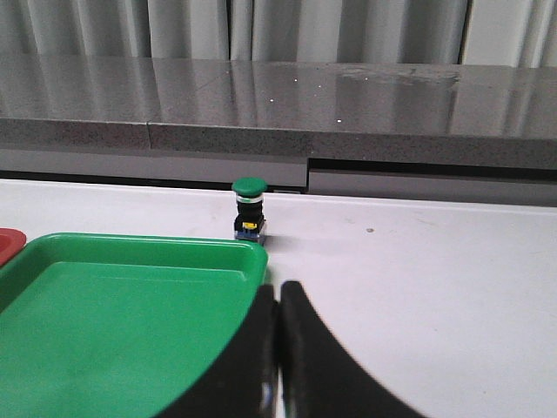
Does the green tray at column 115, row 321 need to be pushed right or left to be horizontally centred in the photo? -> right
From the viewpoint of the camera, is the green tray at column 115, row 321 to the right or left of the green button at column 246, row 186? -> left
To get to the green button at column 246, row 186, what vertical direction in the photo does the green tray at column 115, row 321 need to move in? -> up
